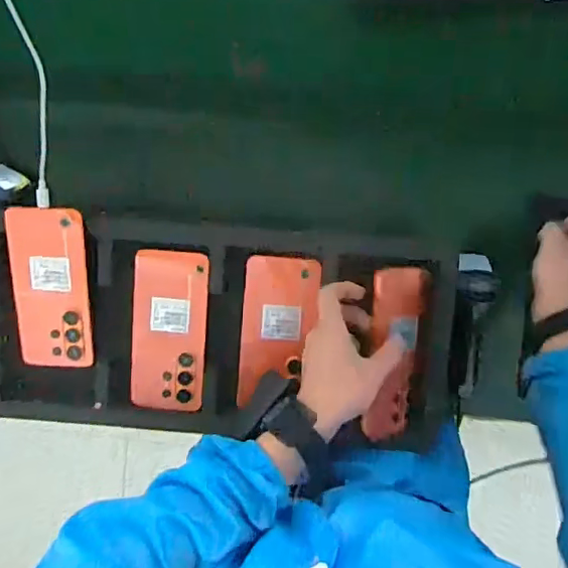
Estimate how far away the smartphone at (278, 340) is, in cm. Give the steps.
Edge pixels: (255, 254), (243, 406)
Real span parallel to the image plane ≈ 15.8 cm
Span in pixels = sqrt((255 - 243)^2 + (406 - 254)^2) = 152 px
Focal length ≈ 570 px
Depth = focal length * real span / span in pixels = 570 * 15.8 / 152 = 59.2 cm
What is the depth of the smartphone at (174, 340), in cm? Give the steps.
Edge pixels: (172, 250), (165, 410)
Real span parallel to the image plane ≈ 16.8 cm
Span in pixels = sqrt((172 - 165)^2 + (410 - 250)^2) = 160 px
Depth = focal length * real span / span in pixels = 570 * 16.8 / 160 = 59.9 cm
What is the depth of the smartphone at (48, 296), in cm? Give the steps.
Edge pixels: (43, 208), (55, 367)
Real span parallel to the image plane ≈ 16.5 cm
Span in pixels = sqrt((55 - 43)^2 + (367 - 208)^2) = 159 px
Depth = focal length * real span / span in pixels = 570 * 16.5 / 159 = 59.2 cm
